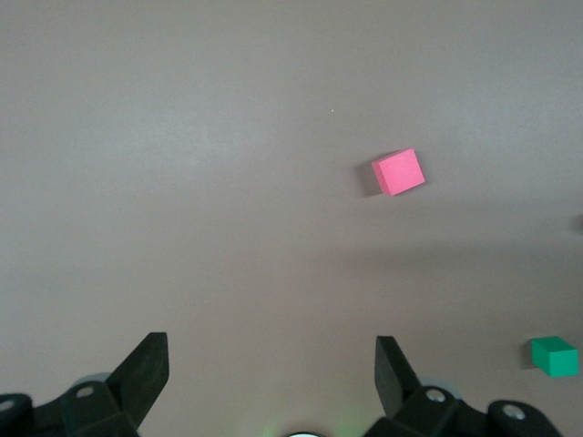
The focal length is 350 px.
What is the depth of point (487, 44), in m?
0.591
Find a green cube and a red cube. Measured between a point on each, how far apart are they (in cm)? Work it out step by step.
Green cube: pixel (554, 355), depth ≈ 62.6 cm
Red cube: pixel (398, 172), depth ≈ 57.0 cm
Difference in the image plane ≈ 43.6 cm
Depth difference = 62.6 - 57.0 = 5.6 cm
Straight-line distance = √(difference in the image plane² + depth difference²) = √(43.6² + 5.6²) = 44.0 cm
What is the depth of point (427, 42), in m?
0.593
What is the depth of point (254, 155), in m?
0.630
